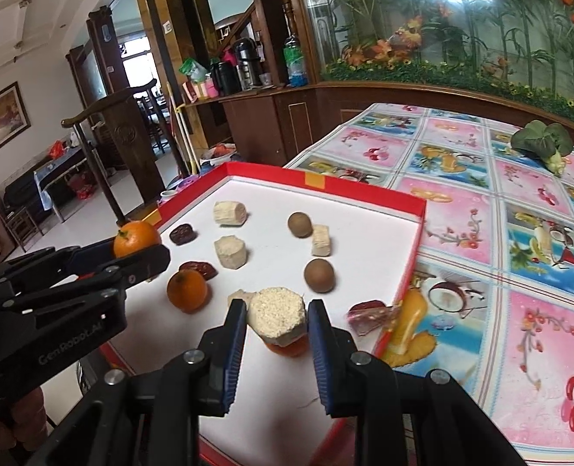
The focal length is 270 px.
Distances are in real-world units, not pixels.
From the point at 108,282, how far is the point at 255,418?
0.365 feet

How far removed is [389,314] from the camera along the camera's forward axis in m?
0.143

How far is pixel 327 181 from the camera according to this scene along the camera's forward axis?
281 mm

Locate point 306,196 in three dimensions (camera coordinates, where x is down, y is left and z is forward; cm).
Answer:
(-4.1, -2.2, 29.9)

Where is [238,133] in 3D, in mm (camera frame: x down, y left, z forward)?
(-661, 319, 1663)

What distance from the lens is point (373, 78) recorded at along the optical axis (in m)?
1.162

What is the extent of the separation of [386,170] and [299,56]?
4.107ft

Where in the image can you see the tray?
(416, 233)

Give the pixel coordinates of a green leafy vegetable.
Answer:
(543, 142)

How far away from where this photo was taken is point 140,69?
3.738 m

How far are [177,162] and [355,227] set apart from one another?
42.45 inches

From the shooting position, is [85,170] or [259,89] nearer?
[259,89]

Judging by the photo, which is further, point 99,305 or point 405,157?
point 405,157

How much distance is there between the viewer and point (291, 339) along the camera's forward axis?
115mm

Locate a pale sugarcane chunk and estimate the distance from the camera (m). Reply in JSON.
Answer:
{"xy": [277, 315], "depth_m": 0.113}

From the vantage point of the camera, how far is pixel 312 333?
100 millimetres

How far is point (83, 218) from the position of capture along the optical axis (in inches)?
93.48

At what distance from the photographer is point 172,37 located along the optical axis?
145.4 centimetres

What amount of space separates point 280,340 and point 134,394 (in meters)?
0.066

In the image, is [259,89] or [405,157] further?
[259,89]
